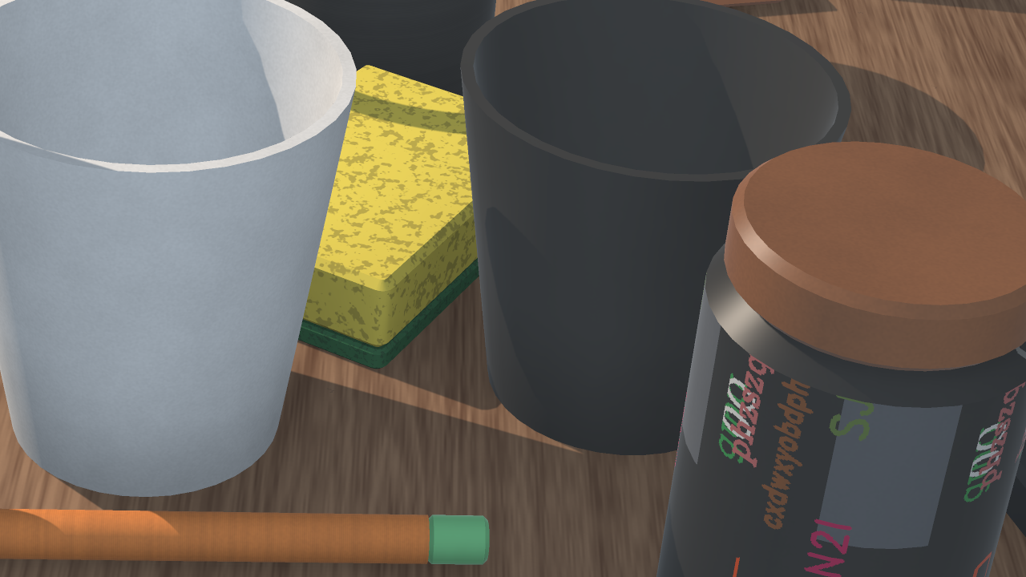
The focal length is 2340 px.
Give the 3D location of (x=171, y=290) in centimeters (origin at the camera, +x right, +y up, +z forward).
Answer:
(-7.2, 0.0, 49.3)

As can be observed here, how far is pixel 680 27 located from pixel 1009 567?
15.4 cm

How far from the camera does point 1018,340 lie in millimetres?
443

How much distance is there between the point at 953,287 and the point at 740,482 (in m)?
0.059

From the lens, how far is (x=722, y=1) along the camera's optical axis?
0.767 metres

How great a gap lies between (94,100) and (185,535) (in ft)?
0.360

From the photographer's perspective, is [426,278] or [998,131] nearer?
[426,278]

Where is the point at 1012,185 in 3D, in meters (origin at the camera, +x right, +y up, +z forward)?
(0.147, 0.030, 0.690)

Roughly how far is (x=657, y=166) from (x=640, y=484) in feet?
0.289

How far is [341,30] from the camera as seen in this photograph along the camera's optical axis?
2.196 feet

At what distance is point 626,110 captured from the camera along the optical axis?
59.0 centimetres

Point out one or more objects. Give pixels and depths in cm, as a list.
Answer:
- cup [609,232]: 51.7 cm

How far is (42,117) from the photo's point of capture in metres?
0.544

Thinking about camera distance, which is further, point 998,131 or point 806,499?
point 998,131

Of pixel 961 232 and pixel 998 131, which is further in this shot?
pixel 998 131

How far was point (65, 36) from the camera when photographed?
54.0 centimetres

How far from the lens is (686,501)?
1.574 ft

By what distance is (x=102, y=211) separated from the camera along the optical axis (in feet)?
1.566
